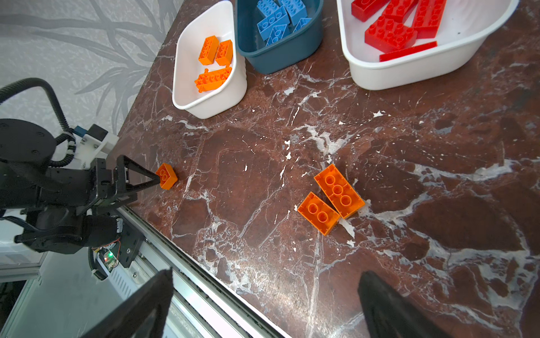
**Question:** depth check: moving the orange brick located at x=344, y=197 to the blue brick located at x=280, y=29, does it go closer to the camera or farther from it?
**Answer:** farther

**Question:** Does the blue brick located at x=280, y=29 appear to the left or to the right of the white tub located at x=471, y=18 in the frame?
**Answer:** left

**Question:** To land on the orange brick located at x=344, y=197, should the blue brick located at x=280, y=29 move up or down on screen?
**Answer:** down

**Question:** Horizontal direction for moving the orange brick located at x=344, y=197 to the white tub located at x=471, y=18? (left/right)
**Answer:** right

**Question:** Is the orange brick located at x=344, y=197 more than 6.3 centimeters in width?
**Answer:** no

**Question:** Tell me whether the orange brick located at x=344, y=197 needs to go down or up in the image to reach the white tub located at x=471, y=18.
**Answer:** up

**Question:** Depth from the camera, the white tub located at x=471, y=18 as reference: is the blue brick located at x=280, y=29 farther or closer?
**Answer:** farther

